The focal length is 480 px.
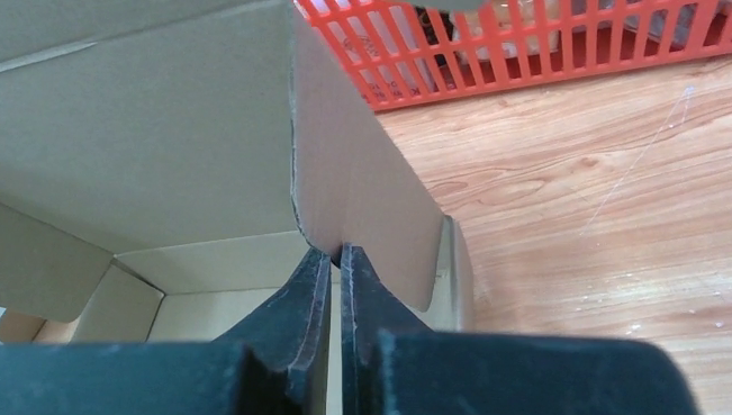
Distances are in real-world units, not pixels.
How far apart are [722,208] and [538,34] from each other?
5.88 inches

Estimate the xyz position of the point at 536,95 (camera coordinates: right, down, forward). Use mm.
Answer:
(129, -86, 375)

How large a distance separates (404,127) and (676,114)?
188 mm

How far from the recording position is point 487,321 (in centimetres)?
29.5

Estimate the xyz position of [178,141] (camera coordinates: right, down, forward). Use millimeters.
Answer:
(-78, -27, 194)

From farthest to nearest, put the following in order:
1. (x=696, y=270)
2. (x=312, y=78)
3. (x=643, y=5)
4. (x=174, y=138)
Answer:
(x=643, y=5)
(x=696, y=270)
(x=174, y=138)
(x=312, y=78)

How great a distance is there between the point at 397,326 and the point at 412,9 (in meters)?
0.27

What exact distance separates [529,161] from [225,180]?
0.22 meters

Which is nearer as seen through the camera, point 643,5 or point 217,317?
point 643,5

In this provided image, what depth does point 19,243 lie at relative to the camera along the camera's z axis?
286 millimetres

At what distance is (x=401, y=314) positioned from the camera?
0.09m

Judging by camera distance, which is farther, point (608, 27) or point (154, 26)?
point (608, 27)

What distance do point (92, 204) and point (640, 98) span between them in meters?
0.36

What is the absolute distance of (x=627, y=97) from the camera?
346 mm

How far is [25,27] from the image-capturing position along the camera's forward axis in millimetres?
140

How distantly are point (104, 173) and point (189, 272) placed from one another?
139mm

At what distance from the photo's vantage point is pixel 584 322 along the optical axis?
0.908 feet

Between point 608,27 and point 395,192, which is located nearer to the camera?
point 395,192

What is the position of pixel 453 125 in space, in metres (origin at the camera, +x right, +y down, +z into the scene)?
(0.069, -0.065, 0.387)

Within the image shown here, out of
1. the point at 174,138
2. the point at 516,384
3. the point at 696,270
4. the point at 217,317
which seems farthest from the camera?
the point at 217,317

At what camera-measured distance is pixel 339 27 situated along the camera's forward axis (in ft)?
1.10

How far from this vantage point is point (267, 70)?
0.484ft

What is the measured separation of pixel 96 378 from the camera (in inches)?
1.24
